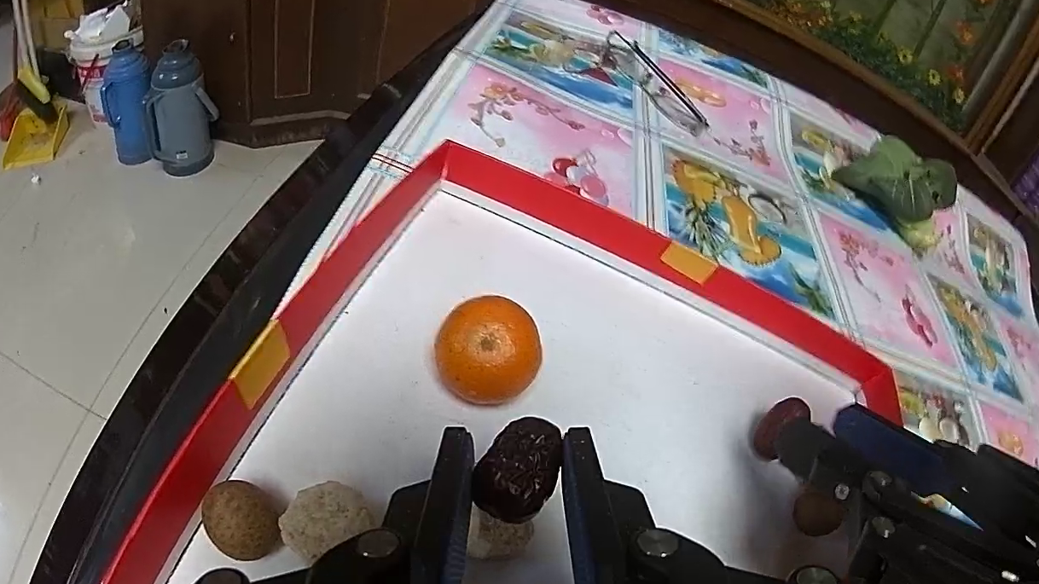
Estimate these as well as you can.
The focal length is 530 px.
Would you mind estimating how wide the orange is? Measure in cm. roughly 3.4 cm
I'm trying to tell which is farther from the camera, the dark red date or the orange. The orange lies farther out.
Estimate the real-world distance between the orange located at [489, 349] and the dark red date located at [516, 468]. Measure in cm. 5.0 cm
